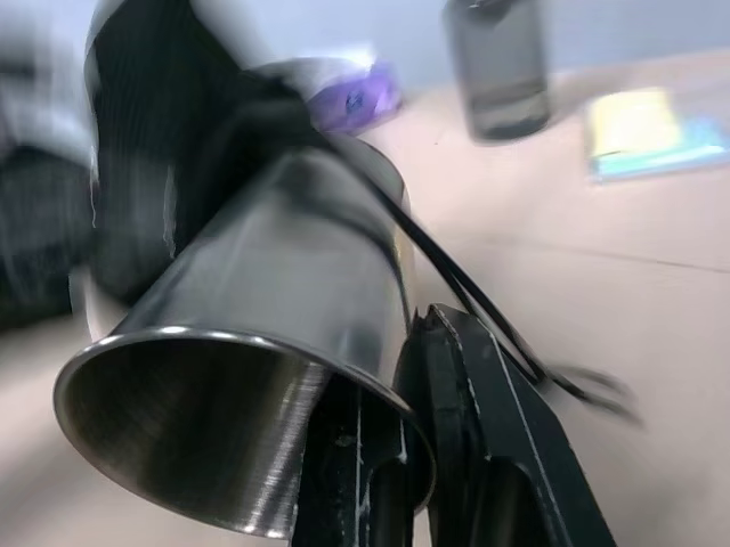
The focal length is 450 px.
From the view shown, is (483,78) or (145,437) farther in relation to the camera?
(483,78)

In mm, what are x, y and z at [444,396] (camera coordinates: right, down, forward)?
(12, 18, 65)

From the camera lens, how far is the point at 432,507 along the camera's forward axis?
61 millimetres

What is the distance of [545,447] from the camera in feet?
0.192

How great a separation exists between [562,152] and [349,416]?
0.380 m

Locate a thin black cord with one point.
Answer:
(491, 310)

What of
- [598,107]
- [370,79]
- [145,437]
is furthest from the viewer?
[370,79]

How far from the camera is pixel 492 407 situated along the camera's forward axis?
0.062 m

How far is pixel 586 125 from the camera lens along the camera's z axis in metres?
0.410

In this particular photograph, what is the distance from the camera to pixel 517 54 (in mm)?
391

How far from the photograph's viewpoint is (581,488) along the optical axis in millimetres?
56

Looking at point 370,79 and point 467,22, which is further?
point 370,79

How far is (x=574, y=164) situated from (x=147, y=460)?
1.182 feet

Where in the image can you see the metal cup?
(264,331)

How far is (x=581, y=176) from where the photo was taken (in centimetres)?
33.4

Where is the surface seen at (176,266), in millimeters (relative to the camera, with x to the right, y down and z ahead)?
(-30, -1, 72)

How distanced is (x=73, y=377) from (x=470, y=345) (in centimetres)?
6.0

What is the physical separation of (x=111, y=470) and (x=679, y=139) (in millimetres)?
373

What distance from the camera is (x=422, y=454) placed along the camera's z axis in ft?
0.204
